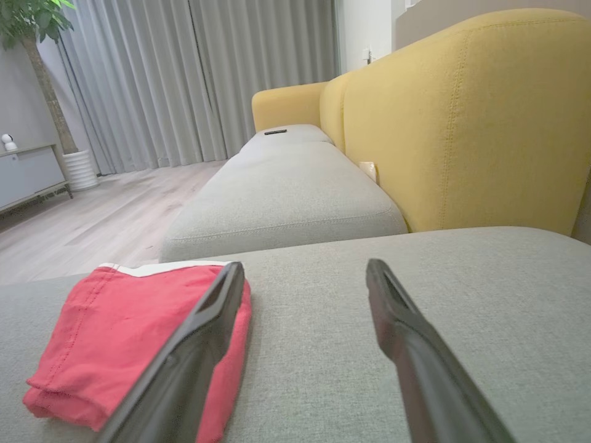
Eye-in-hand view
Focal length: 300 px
Question: Quick one: the spot at pixel (41, 226) or the plant seen at (23, 18), which is farther out from the camera?
Answer: The plant seen at (23, 18).

Question: Looking at this photo, would you say the spot at pixel (567, 105) is nearer to the camera than the spot at pixel (197, 83)? True or false?
Answer: True

Question: depth check: the spot at pixel (578, 122) beyond the spot at pixel (131, 40)? True or false?
Answer: False

Question: In the actual world, the plant seen at (23, 18) is how far from the spot at pixel (41, 226)?
Answer: Somewhere around 6.4 feet.

Question: In the actual world, the spot at pixel (131, 40) is how far from the spot at pixel (197, 83)?
Answer: Estimated: 2.6 feet.

